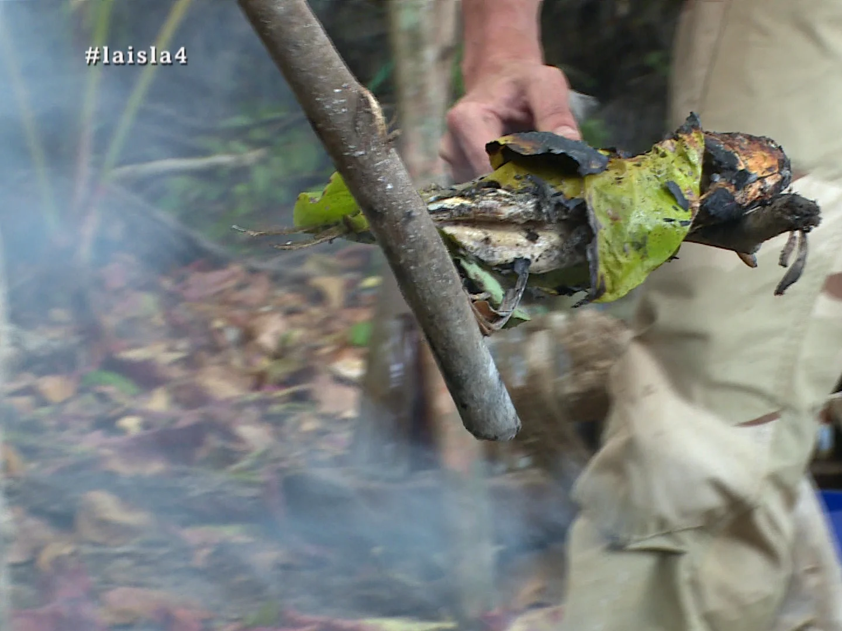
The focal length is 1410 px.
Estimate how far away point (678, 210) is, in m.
0.966
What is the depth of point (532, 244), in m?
0.927
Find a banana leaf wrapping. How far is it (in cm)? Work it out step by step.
Location: (594, 214)
Edges: (262, 231), (814, 204)
Apparent span = sqrt((814 - 262)**2 + (231 - 204)**2) = 553 px
True span ~ 37.0 cm
Distance from the camera = focal length * true span / apparent span = 1410 * 37.0 / 553 = 94.3 cm
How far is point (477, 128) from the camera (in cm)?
132.9
